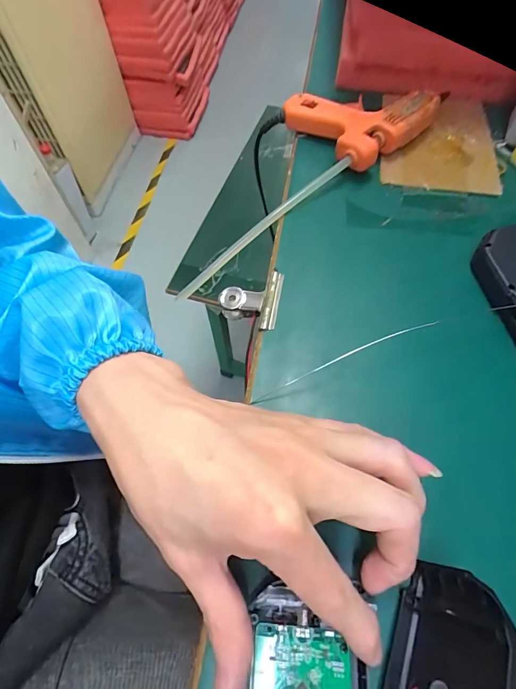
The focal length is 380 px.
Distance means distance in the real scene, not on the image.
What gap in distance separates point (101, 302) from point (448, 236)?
0.877 feet

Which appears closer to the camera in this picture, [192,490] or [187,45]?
[192,490]

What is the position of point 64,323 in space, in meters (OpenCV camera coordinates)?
(-0.102, -0.011, 0.197)

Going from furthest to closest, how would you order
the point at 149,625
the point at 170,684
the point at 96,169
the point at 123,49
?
the point at 123,49 → the point at 96,169 → the point at 149,625 → the point at 170,684

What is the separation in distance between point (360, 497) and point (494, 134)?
0.386 m

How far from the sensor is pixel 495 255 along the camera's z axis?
0.270m

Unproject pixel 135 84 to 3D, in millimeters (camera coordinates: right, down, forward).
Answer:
(-509, -1080, 1559)

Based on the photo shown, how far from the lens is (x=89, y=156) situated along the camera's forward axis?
4.089 feet

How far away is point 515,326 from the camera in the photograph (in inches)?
9.87

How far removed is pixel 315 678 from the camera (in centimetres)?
16.8

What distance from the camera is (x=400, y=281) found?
30.2 centimetres

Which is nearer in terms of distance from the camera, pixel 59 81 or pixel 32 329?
pixel 32 329

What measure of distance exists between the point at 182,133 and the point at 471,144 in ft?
5.480

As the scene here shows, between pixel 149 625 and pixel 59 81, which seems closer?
pixel 149 625

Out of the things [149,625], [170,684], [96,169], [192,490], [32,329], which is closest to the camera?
[192,490]

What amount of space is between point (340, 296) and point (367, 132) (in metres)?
0.147

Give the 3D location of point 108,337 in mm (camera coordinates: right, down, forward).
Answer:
(-83, -4, 208)

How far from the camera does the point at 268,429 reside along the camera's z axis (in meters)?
0.172

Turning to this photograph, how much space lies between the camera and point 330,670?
16.9cm

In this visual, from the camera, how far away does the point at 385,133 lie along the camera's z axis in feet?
1.088

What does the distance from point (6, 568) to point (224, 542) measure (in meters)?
0.261

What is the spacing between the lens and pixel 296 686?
0.166m
